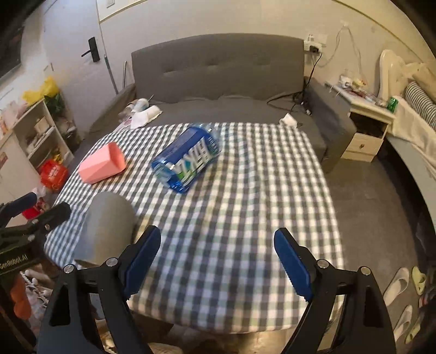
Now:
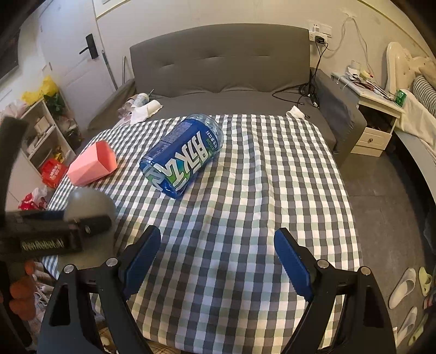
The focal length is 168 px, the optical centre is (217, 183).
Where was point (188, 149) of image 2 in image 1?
[194, 152]
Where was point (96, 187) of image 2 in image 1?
[105, 184]
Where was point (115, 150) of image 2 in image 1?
[122, 151]
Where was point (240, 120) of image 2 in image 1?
[236, 128]
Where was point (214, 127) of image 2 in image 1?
[214, 134]
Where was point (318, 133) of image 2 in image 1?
[305, 139]
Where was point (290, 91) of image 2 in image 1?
[284, 99]
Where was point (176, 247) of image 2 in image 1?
[183, 233]
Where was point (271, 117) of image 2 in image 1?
[264, 125]
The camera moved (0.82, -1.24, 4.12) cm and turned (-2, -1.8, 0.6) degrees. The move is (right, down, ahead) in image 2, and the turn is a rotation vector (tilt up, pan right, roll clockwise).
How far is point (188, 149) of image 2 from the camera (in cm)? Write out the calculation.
Same point in image 1: (194, 152)
Lens distortion: small
With the camera's turn undone = (194, 152) rotated by (2, 1.8, -0.6) degrees = (199, 146)
Disparity in x = 199 - 188 = 11 px
Pixels from centre = 199 - 217 = -18 px
Depth = (focal length · move right - pixels from centre · move ahead) / disparity = (168 · 0.82 - (-18) · 4.12) / 11 = (137.76 - (-74.16)) / 11 = 211.92 / 11 = 19.3 cm
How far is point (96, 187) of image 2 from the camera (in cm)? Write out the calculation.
Same point in image 1: (105, 184)
Lens distortion: too large to triangulate
Depth by eye ≈ 25.3 cm
